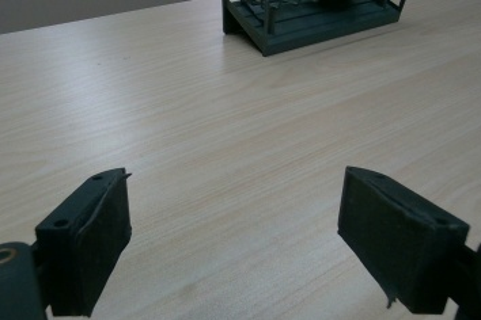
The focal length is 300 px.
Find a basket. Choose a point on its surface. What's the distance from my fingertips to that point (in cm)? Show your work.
Where the fingertips would meet: pixel (237, 182), depth ≈ 11.4 cm
Basket: pixel (310, 22), depth ≈ 38.7 cm
Forward = object depth - fingertip depth = 38.7 - 11.4 = 27.3 cm
Right of the fingertips ≈ 12.0 cm
Down from the fingertips ≈ -19.3 cm
Distance = √(forward² + right² + down²) = √(27.3² + 12.0² + (-19.3)²) = 35.5 cm
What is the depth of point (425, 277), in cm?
6.8
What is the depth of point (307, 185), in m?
0.21
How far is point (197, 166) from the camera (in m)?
0.23
